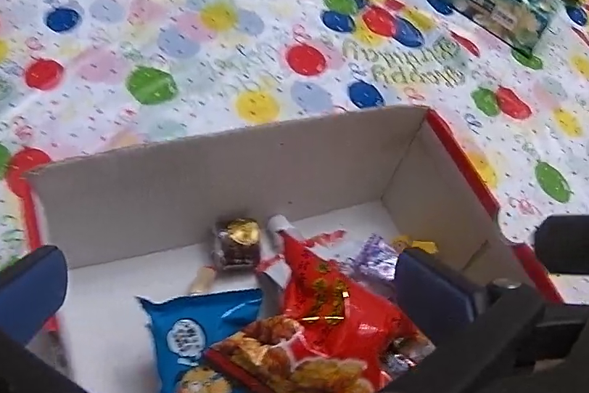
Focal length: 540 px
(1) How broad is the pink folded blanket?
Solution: Not in the image
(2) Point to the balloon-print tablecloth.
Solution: (172, 38)
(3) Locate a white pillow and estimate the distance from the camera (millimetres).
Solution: No white pillow in view
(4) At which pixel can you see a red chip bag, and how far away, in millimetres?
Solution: (321, 304), 264 mm
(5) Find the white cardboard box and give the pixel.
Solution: (215, 184)
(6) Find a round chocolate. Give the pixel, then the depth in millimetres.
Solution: (237, 241), 363 mm
